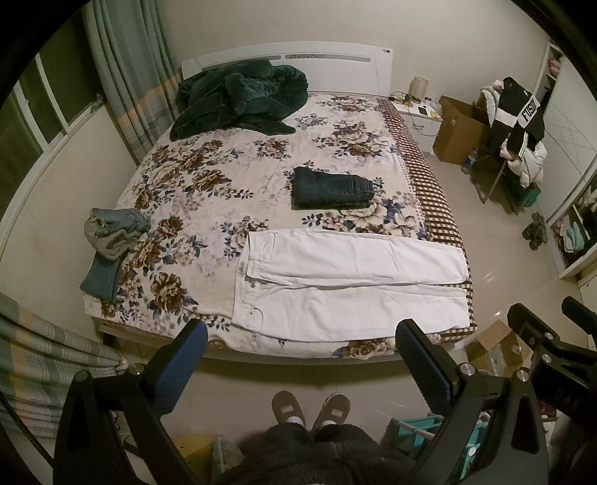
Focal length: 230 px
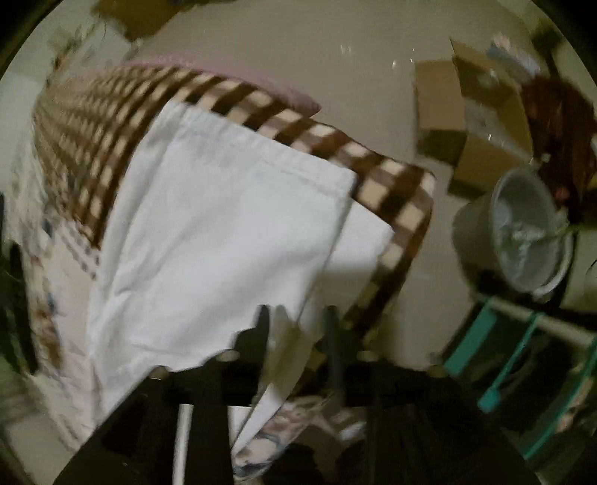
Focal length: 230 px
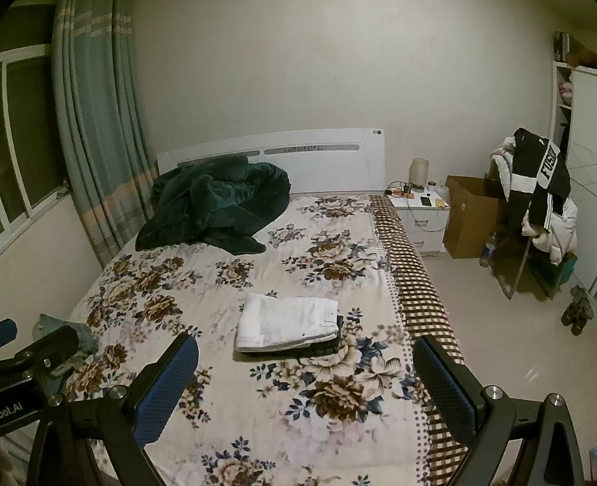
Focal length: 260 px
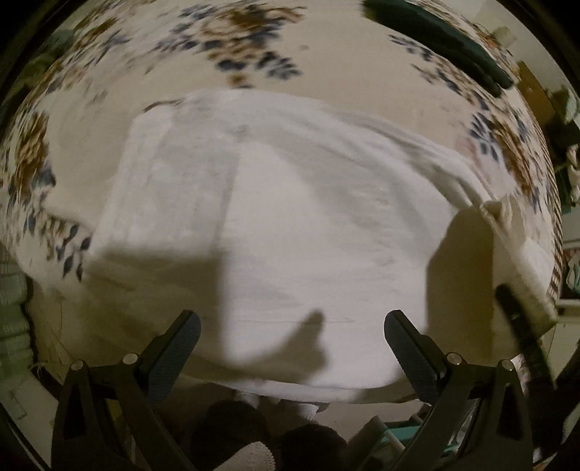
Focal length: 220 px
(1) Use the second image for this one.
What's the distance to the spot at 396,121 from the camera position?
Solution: Approximately 46.1 cm.
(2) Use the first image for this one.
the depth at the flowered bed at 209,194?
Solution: 95.8 cm or so.
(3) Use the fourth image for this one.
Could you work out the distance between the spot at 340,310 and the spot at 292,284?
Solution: approx 3.6 cm
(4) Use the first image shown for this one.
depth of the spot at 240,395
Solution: Looks like 94.2 cm.
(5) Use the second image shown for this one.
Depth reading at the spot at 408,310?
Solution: Around 46.7 cm.
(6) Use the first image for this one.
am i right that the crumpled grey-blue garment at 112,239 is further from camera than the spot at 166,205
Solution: no
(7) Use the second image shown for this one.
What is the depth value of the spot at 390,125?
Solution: Estimated at 46.4 cm.
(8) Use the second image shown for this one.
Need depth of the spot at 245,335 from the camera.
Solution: 9.1 cm from the camera.
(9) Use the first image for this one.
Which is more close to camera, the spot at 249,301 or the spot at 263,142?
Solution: I'd say the spot at 249,301.
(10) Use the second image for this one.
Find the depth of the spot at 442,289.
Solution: Depth: 44.7 cm.
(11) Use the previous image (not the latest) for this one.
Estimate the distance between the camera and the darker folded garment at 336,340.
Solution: It's 80.8 cm away.
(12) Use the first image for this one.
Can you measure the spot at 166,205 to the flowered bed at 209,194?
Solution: That's roughly 23.0 cm.
